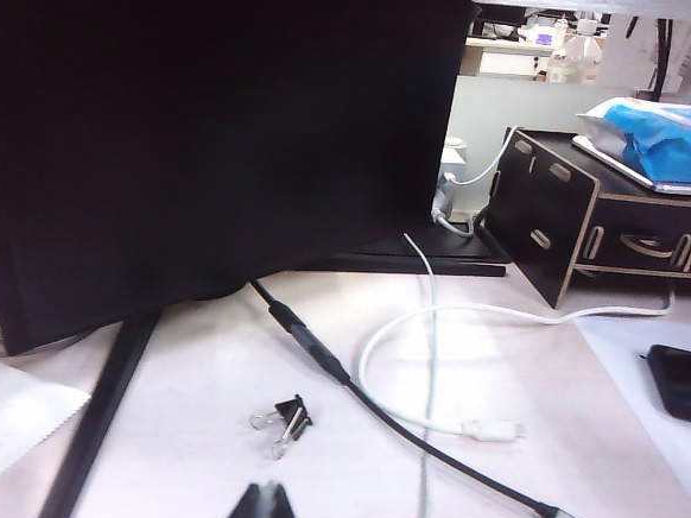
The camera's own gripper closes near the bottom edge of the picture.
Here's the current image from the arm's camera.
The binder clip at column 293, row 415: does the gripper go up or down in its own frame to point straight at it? down
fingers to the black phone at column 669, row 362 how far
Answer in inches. 16.4
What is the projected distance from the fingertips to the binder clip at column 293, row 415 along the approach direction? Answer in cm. 17.6
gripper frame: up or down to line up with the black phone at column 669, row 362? down
